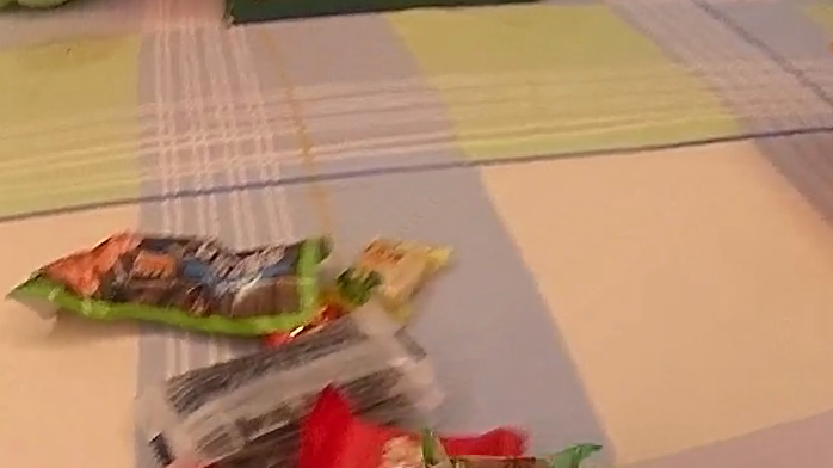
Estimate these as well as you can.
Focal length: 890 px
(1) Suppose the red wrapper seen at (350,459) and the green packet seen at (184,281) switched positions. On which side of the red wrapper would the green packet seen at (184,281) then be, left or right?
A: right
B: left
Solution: A
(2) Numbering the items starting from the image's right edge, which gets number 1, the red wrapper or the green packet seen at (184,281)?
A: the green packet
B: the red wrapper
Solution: B
